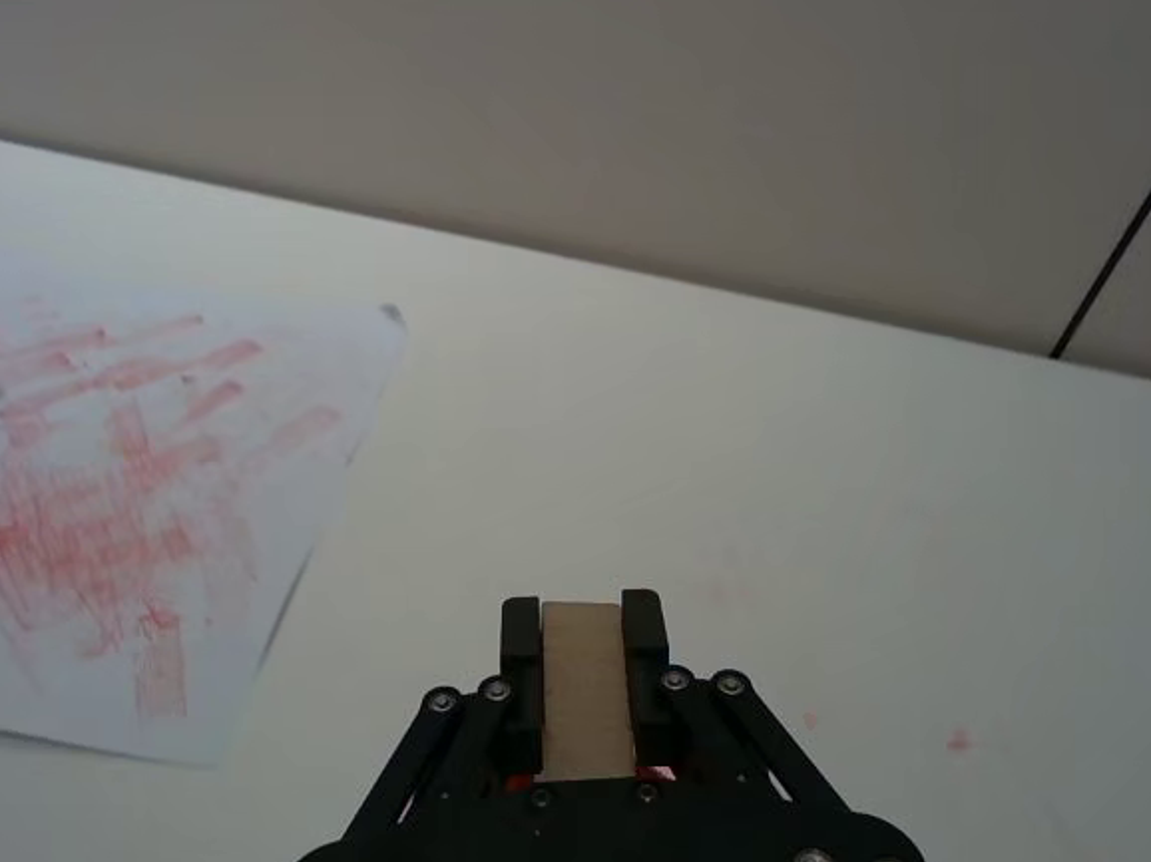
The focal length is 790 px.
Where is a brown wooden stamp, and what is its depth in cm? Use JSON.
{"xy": [586, 703], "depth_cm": 15.0}
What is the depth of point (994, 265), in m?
0.357
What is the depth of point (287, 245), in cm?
39.6
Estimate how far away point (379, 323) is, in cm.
35.7
